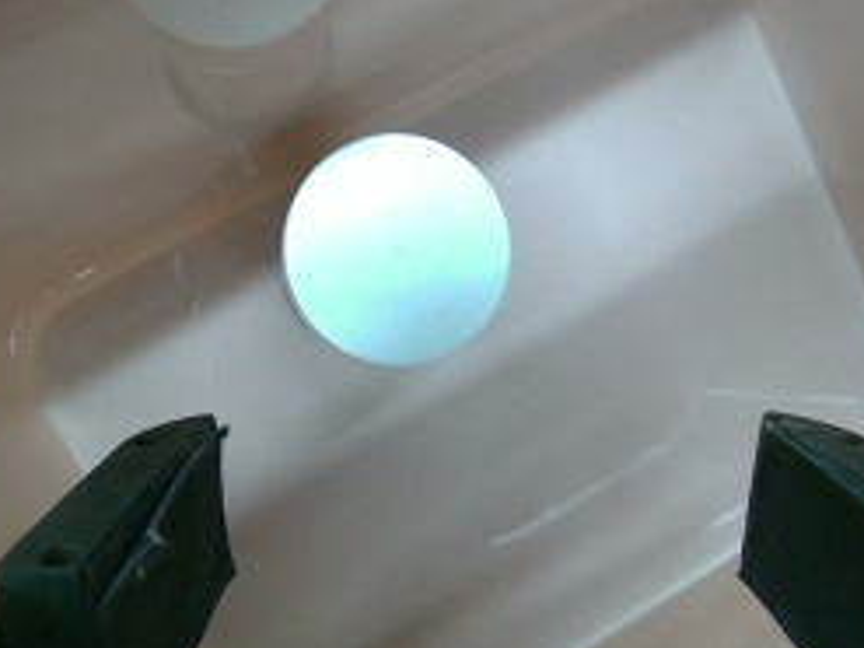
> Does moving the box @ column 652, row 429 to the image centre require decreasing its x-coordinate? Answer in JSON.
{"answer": "yes"}
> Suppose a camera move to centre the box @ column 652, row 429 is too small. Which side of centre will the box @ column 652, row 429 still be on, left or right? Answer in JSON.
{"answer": "right"}
